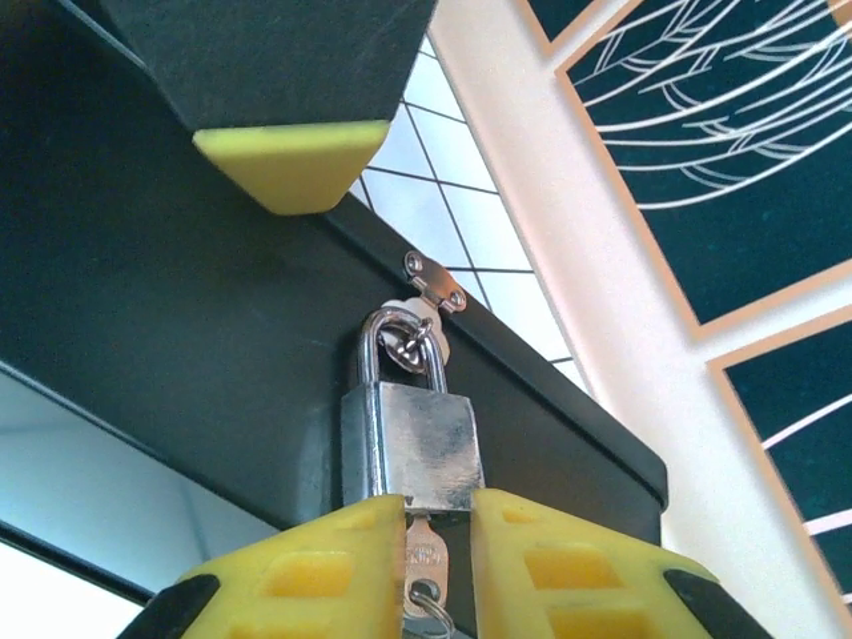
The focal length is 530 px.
In the gripper frame, how far must I translate up or down so I'm aligned with the key at pixel (x=422, y=561) (m)? Tell me briefly.
A correction of 0.013 m down.

What's the depth to the key at pixel (x=422, y=561) (m)? Tell me briefly.
Depth: 0.101 m.

What is the vertical displacement of the padlock at pixel (x=409, y=445) from the gripper axis in the end effector's frame (m)? Tell me briefly.
Should be 0.003 m up.

Along the tool's pointing axis, how far past the tip is the padlock at pixel (x=409, y=445) (m)? Answer in a sentence.
I'd say 0.017 m.

How much left-right adjustment before the fingers are lined up with the padlock at pixel (x=409, y=445) (m)? Answer in a sentence.
That's 0.005 m to the left.

